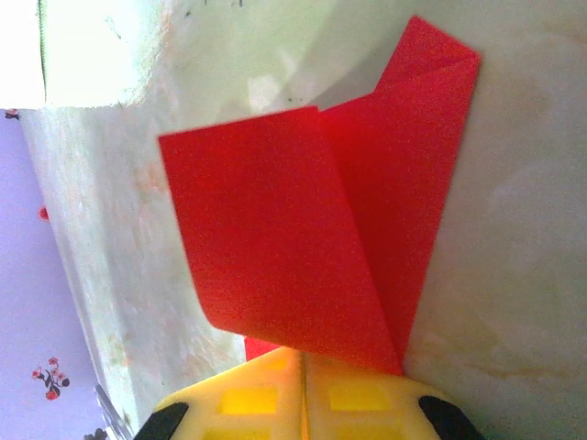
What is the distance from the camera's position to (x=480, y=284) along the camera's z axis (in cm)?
5.7

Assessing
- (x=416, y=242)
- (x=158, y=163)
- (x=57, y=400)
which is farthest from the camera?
(x=57, y=400)

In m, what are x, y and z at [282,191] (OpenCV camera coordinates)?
(-0.003, -0.006, 0.067)

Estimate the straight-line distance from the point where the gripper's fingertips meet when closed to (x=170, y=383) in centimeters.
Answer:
16.4

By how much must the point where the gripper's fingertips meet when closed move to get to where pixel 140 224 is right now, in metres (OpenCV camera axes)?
(-0.083, -0.035, 0.094)

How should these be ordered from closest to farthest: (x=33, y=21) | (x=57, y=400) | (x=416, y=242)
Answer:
(x=416, y=242)
(x=33, y=21)
(x=57, y=400)

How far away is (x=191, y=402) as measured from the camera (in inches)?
2.51

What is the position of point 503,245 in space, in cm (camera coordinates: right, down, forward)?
(3.1, 0.4, 5.3)

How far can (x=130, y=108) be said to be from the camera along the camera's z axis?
0.157 meters

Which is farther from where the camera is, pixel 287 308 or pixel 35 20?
pixel 35 20

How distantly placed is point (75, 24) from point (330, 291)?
0.212 m

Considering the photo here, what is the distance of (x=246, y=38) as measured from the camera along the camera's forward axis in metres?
0.086

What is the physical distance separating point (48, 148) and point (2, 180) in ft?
0.949

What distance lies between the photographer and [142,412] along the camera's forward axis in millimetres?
325

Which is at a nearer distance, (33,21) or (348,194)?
(348,194)

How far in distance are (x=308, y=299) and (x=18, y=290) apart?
2.243 feet

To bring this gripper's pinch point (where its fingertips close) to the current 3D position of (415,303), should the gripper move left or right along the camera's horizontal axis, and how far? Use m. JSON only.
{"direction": "right", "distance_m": 0.020}

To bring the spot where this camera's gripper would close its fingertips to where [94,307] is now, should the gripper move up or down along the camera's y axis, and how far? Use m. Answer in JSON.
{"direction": "down", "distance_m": 0.061}

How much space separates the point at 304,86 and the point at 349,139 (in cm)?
1.9

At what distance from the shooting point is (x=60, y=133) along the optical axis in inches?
11.82

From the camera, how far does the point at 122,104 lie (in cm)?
16.4

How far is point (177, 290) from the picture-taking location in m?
0.168

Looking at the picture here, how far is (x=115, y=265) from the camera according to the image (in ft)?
0.853

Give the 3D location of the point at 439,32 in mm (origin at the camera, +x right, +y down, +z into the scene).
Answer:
(21, -28, 52)

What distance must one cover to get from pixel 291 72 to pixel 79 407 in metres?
0.752
